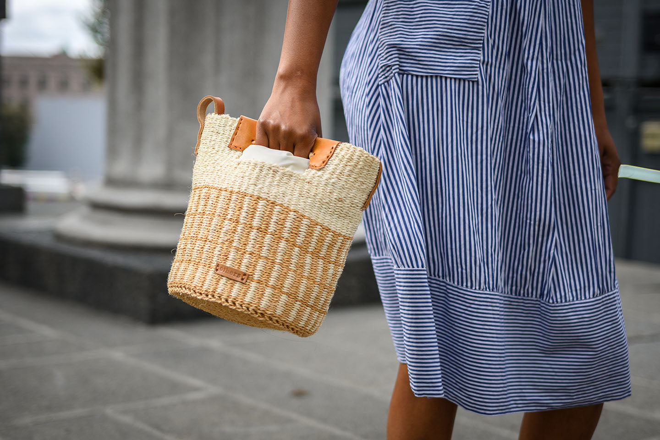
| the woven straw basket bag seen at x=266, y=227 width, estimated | 0.25 m |
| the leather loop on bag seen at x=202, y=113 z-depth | 1.37 m |
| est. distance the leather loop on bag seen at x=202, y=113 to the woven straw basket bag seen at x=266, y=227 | 0.23 m |
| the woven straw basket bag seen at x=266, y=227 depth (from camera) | 1.23 m |
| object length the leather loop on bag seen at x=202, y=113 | 0.08 m |
